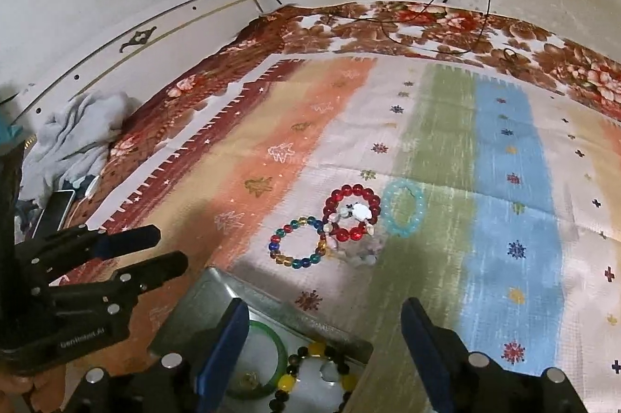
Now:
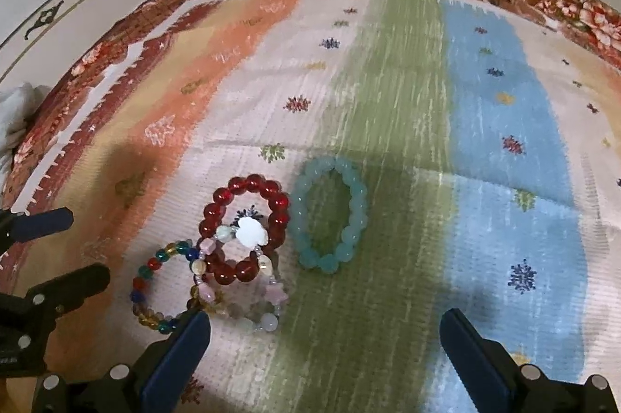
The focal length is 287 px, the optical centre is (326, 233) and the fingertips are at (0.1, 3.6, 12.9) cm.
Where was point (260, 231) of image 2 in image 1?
[368, 211]
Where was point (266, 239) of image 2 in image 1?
[371, 216]
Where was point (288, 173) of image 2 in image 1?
[378, 186]
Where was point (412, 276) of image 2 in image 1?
[450, 243]
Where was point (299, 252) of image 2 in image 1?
[387, 226]
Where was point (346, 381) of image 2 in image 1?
[415, 293]
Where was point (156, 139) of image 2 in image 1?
[278, 157]
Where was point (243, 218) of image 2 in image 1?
[356, 205]
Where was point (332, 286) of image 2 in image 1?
[406, 244]
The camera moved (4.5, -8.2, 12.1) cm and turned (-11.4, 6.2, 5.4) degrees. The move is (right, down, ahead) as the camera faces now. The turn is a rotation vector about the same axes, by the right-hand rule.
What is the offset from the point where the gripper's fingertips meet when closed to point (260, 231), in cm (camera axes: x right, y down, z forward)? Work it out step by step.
Same point in image 1: (368, 211)
Lens distortion: small
Without the rotation = (368, 211) rotated by (11.4, -6.2, -5.4) degrees = (333, 150)
Parallax in y = 150 - 231 = -81 px
Pixels from centre = 150 - 233 = -83 px
Depth = (focal length * move down - pixels from centre * move ahead) / parallax = (287 * (-8.2) - (-83) * 12.1) / (-81) = (-2353.4 - (-1004.3)) / (-81) = -1349.1 / (-81) = 16.7 cm
Right of the camera = (x - centre x) * depth / focal length = (260 - 326) * 16.7 / 287 = -3.8 cm
Down from the camera = (y - centre y) * depth / focal length = (231 - 233) * 16.7 / 287 = -0.1 cm
From the fingertips = (right, down, depth) - fingertips = (-3.8, -0.1, 16.7) - (0.1, 3.6, 12.9) = (-3.9, -3.7, 3.8) cm
Would the fingertips close on that exact spot? no
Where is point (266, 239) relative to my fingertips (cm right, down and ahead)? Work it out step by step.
Same point in image 1: (371, 216)
Lens distortion: small
Without the rotation = (371, 216) rotated by (11.4, -6.2, -5.4) degrees = (336, 155)
Parallax in y = 155 - 239 = -84 px
Pixels from centre = 155 - 233 = -78 px
Depth = (focal length * move down - pixels from centre * move ahead) / parallax = (287 * (-8.2) - (-78) * 12.1) / (-84) = (-2353.4 - (-943.8)) / (-84) = -1409.6 / (-84) = 16.8 cm
Right of the camera = (x - centre x) * depth / focal length = (266 - 326) * 16.8 / 287 = -3.5 cm
Down from the camera = (y - centre y) * depth / focal length = (239 - 233) * 16.8 / 287 = 0.4 cm
From the fingertips = (right, down, depth) - fingertips = (-3.5, 0.4, 16.8) - (0.1, 3.6, 12.9) = (-3.6, -3.2, 3.9) cm
Would the fingertips close on that exact spot? no
